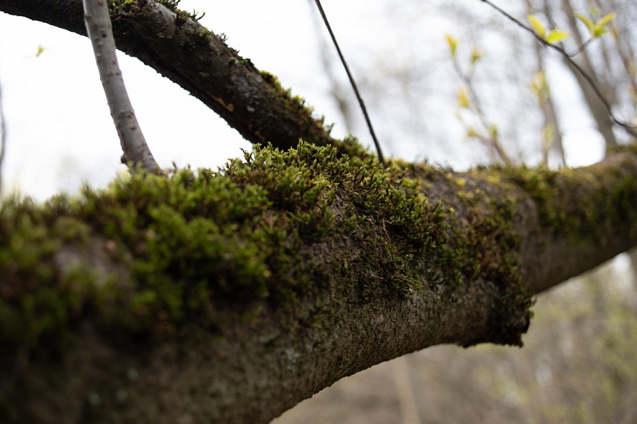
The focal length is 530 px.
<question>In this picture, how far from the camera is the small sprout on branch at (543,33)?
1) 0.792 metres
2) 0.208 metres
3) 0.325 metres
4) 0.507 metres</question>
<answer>3</answer>
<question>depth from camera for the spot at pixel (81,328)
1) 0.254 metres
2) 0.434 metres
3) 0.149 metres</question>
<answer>3</answer>
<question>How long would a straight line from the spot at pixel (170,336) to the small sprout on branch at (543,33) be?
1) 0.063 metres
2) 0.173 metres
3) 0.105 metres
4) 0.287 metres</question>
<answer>4</answer>
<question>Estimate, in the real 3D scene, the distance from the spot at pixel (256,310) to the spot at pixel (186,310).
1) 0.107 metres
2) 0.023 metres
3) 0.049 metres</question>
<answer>2</answer>
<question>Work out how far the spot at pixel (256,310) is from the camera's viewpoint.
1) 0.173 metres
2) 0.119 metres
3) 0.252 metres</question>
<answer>1</answer>
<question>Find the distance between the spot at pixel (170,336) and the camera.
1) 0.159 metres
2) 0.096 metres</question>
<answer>1</answer>
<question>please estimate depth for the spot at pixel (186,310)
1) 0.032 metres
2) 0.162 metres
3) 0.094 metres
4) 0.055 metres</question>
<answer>2</answer>
